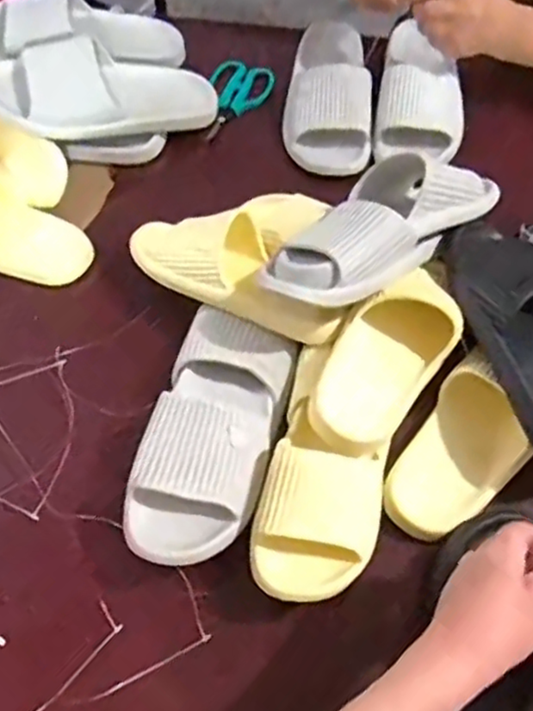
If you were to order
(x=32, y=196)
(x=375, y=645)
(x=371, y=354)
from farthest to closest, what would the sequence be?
(x=32, y=196) → (x=371, y=354) → (x=375, y=645)

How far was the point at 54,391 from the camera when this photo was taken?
716 millimetres

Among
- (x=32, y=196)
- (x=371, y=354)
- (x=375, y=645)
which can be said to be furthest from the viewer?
(x=32, y=196)

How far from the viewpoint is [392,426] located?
650 millimetres

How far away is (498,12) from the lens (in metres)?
0.79

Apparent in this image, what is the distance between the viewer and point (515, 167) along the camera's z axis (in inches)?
35.40

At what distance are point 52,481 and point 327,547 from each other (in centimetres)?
28.7

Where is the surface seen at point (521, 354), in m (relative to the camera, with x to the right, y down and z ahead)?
(0.231, -0.001, 0.615)

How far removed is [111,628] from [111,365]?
0.26 m

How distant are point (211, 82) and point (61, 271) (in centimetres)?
33.7

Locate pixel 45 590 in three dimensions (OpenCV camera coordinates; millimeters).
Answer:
(-204, 217, 623)

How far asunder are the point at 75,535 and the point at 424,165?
0.48 meters

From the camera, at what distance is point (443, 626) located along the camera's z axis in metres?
0.44

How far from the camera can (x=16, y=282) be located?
2.587ft

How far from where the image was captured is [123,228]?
0.81 meters

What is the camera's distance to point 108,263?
76.7 cm

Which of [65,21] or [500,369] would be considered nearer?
[500,369]

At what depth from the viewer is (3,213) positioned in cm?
81.0

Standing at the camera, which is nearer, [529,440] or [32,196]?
[529,440]

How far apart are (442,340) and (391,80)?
382mm

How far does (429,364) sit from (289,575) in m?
0.23

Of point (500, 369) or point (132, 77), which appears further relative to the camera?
point (132, 77)

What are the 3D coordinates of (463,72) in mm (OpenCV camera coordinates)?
(250, -358, 868)
